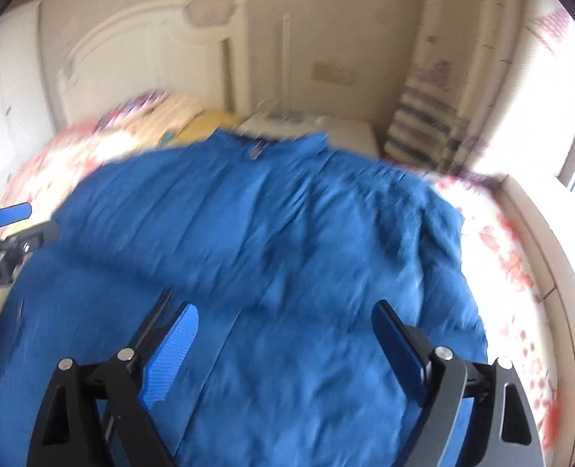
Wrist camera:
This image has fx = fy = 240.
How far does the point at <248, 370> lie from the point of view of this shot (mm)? 132 millimeters.
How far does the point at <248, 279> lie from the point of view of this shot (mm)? 158 millimeters.
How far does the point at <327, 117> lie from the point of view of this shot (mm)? 916 millimeters.
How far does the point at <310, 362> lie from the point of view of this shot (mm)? 136 millimeters.
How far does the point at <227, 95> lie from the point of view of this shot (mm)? 922 millimeters.
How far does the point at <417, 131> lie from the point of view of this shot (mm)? 601 millimeters.
